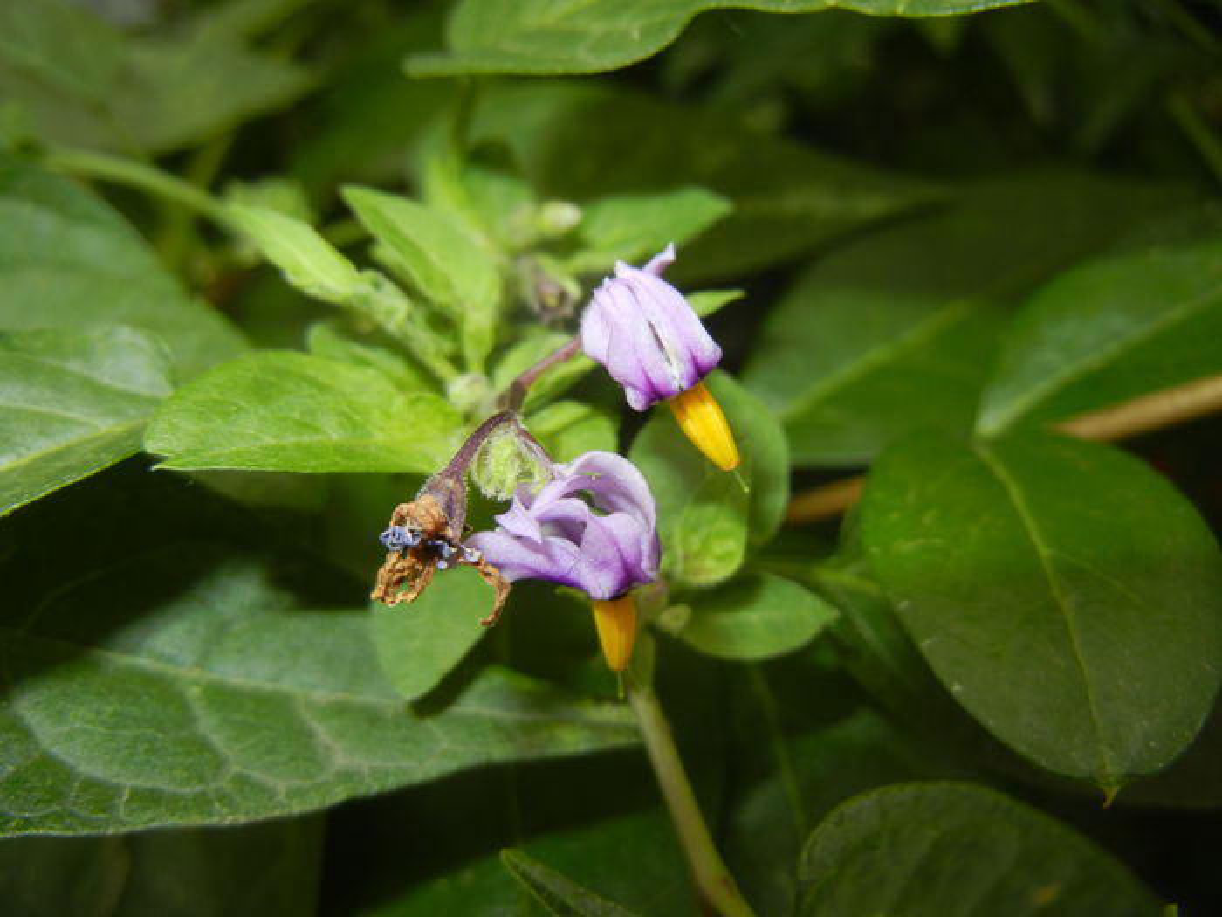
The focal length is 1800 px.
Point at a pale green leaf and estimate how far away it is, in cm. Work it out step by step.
Position in the image: (302, 421)
Edges: (156, 418), (459, 425)
Span in the image = sqrt((459 - 156)^2 + (425 - 418)^2) = 303 px
Real span: about 1.9 cm
Depth = focal length * real span / span in the image = 1800 * 1.9 / 303 = 11.3 cm
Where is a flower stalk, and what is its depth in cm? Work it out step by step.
Position in the image: (685, 806)
Edges: (631, 675), (730, 916)
Span in the image = sqrt((730 - 631)^2 + (916 - 675)^2) = 261 px
Real span: about 1.7 cm
Depth = focal length * real span / span in the image = 1800 * 1.7 / 261 = 11.7 cm
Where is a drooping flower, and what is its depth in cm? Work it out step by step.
Position in the image: (659, 351)
Edges: (615, 266), (732, 468)
Span in the image = sqrt((732 - 615)^2 + (468 - 266)^2) = 233 px
Real span: about 1.4 cm
Depth = focal length * real span / span in the image = 1800 * 1.4 / 233 = 10.8 cm
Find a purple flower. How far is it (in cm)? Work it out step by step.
Position in the image: (580, 530)
Edges: (468, 544), (655, 514)
Span in the image = sqrt((655 - 468)^2 + (544 - 514)^2) = 189 px
Real span: about 1.1 cm
Depth = focal length * real span / span in the image = 1800 * 1.1 / 189 = 10.5 cm
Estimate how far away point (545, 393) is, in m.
0.121
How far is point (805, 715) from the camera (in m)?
0.145
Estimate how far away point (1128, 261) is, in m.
0.164
